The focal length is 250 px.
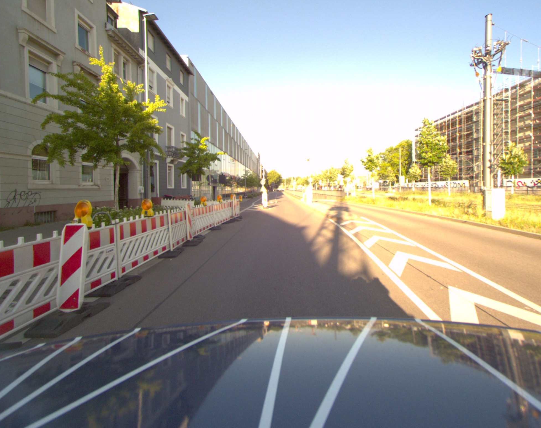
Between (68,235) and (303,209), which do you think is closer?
(68,235)

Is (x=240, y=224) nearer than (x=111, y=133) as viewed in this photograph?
No

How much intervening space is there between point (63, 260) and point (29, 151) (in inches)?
441

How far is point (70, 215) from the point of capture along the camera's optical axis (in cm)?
1322

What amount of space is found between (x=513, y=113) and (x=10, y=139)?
68616 millimetres

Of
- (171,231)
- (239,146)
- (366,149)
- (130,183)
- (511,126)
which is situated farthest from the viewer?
(239,146)

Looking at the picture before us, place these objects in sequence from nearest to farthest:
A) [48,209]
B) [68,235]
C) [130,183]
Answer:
[68,235]
[48,209]
[130,183]

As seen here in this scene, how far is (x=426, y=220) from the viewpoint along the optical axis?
1128 cm

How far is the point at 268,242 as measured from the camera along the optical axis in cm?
814

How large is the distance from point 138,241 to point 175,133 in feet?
74.9

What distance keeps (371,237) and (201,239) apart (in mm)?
5785

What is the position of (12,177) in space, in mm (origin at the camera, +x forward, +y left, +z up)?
(10440, 9929, 1469)

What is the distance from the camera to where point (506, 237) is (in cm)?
724

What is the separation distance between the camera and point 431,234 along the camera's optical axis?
8129mm

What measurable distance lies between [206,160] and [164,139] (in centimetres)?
574

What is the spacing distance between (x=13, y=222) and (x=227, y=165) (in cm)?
4132

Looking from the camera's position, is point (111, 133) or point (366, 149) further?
point (366, 149)

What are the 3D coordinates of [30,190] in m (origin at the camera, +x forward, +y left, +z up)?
(11.13, 9.84, 1.04)

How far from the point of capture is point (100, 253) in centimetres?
413

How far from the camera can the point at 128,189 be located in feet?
62.0

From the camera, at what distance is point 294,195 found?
4995cm

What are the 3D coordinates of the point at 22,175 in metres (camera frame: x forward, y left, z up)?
(10.84, 9.92, 1.62)

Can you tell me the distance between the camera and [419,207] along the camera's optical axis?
52.5 feet
